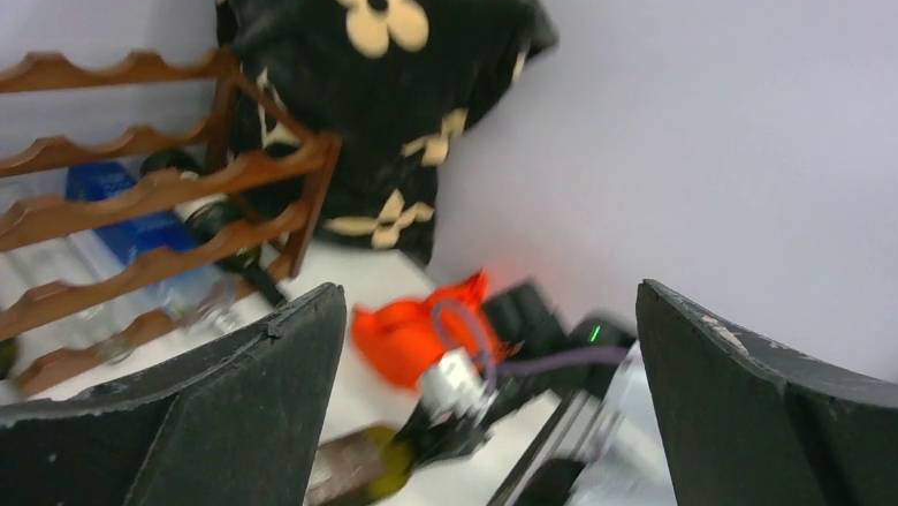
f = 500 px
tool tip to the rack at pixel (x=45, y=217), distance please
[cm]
44.2 cm.
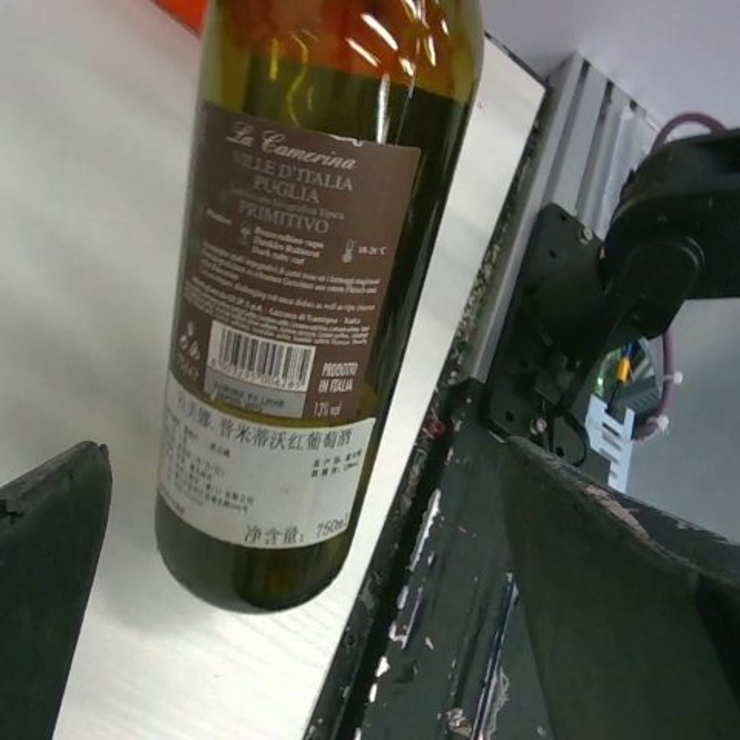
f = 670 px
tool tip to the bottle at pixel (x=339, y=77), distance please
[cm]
8.5 cm.
